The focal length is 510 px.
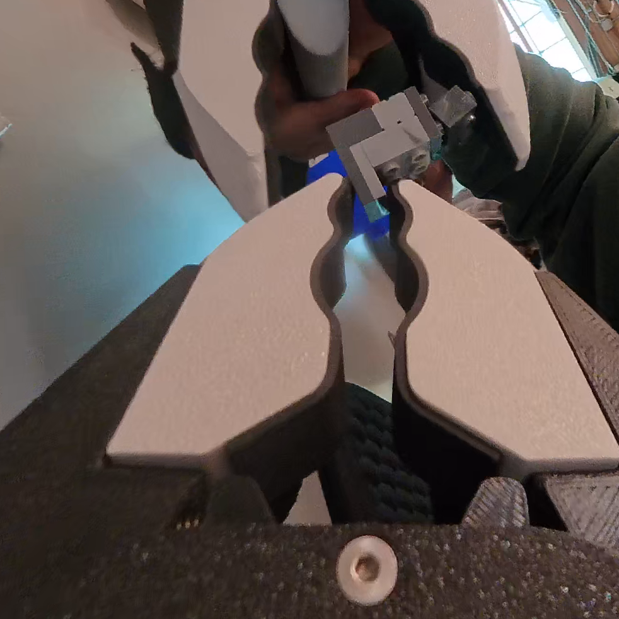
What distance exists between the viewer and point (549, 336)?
0.078 metres

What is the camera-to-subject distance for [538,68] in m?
0.294

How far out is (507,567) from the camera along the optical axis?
5.3cm

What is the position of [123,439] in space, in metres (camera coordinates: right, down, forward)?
(-0.022, 0.015, 0.072)

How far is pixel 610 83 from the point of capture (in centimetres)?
384.5

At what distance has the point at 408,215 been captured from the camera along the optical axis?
10.6 centimetres

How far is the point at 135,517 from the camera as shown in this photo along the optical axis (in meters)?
0.064

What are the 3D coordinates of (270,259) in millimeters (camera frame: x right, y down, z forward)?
(-7, -11, 98)

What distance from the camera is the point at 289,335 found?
0.083 metres

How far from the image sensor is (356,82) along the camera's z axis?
0.213 metres

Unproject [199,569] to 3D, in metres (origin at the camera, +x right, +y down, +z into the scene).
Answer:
(-0.010, 0.024, 0.056)

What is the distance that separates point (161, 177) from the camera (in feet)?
0.966
